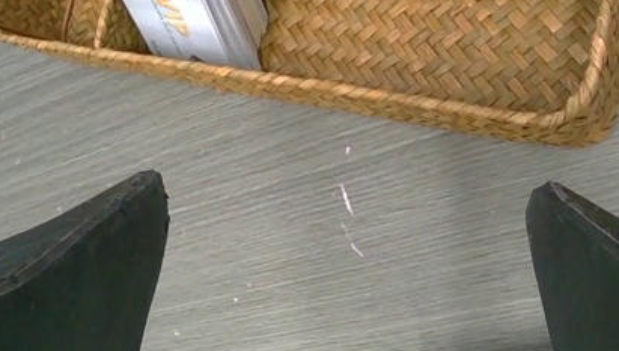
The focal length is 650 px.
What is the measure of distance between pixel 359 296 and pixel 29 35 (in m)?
0.265

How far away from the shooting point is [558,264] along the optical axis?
0.125 m

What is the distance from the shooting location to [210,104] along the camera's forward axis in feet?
1.266

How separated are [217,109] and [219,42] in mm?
61

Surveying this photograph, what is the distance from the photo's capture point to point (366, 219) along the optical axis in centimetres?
33.2

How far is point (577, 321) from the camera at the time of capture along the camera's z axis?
0.116m

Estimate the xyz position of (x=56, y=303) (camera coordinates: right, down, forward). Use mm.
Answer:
(-37, 19, 101)

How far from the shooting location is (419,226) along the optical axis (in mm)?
318

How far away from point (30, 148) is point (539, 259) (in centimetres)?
39.8

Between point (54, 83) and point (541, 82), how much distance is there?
0.322 metres

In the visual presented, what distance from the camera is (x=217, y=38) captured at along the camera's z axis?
328 millimetres

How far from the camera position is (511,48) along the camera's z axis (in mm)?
300

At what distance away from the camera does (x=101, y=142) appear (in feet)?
1.394

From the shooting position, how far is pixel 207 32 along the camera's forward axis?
0.327 m

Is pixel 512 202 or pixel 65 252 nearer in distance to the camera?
pixel 65 252

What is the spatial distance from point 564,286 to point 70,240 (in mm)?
88

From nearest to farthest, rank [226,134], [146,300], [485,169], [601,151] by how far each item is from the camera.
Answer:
[146,300], [601,151], [485,169], [226,134]

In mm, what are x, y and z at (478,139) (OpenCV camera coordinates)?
(81, -18, 307)

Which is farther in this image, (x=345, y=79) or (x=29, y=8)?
(x=29, y=8)

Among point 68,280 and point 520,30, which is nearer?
point 68,280

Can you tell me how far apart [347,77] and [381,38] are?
0.090 ft

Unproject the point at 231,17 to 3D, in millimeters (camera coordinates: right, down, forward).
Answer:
(-39, -81, 329)

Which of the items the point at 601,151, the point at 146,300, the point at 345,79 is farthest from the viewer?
the point at 345,79
